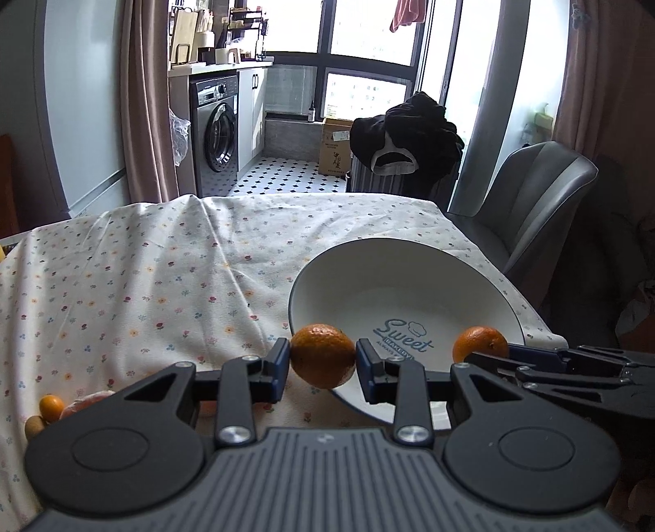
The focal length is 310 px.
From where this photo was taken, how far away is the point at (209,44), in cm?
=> around 148.2 cm
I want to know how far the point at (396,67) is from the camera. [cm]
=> around 210.2 cm
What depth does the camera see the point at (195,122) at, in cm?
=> around 132.5 cm
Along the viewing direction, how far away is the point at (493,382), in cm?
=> around 7.8 cm
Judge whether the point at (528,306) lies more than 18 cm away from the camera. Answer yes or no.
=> yes
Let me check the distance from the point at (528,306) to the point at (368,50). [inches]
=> around 102.5 in
